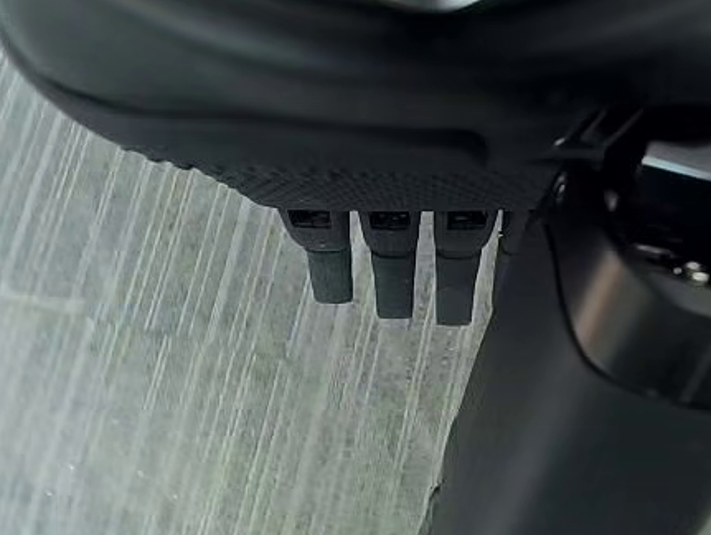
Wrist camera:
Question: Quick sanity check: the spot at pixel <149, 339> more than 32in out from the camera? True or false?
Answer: false

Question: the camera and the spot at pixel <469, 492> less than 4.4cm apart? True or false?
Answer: false

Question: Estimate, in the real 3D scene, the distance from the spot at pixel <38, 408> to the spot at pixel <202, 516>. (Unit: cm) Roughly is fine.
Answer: Close to 24cm.

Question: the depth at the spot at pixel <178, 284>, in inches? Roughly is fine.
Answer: The depth is 26in.

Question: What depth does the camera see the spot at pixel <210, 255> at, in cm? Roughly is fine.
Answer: 65cm.

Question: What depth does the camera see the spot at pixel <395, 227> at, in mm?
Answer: I'd say 121mm.

